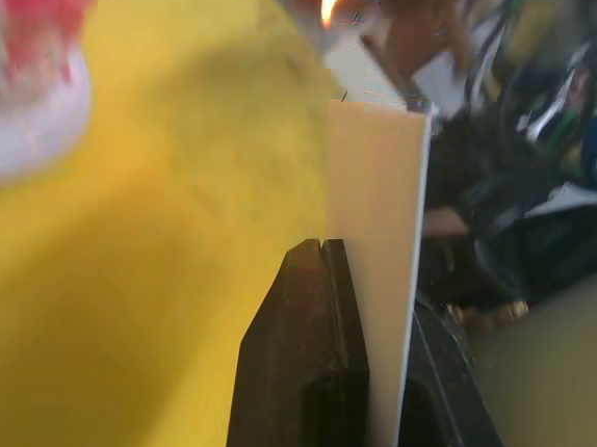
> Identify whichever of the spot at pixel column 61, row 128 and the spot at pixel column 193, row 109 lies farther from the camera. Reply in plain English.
The more distant is the spot at pixel column 193, row 109.
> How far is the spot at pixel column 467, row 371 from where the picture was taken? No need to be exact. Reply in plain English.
6 centimetres from the camera.
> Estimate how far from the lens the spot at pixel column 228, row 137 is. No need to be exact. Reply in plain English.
It's 28 centimetres away.
